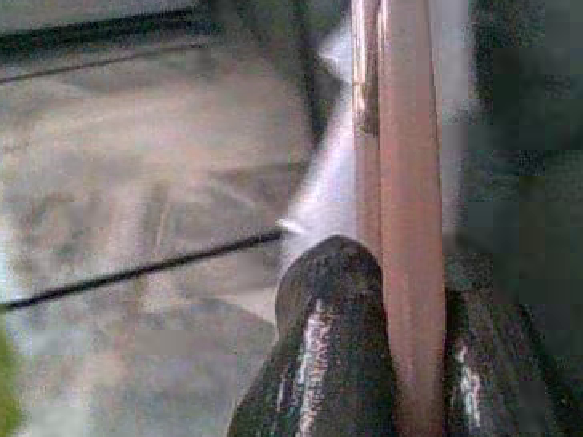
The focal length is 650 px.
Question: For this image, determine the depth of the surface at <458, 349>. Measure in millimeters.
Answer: 65

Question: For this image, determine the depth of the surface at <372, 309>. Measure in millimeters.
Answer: 67

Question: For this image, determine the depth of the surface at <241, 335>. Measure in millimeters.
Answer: 982

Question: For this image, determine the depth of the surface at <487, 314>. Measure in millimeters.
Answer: 66

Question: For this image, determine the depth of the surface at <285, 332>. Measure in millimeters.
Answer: 67

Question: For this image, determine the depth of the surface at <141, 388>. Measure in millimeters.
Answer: 928

